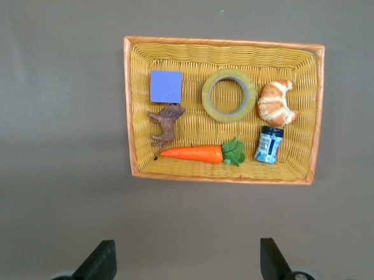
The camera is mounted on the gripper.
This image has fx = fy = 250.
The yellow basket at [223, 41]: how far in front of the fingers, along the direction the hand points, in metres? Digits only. 0.332
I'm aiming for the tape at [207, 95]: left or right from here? right
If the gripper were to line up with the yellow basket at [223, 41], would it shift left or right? right
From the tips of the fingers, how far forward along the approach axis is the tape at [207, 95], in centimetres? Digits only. 36.1
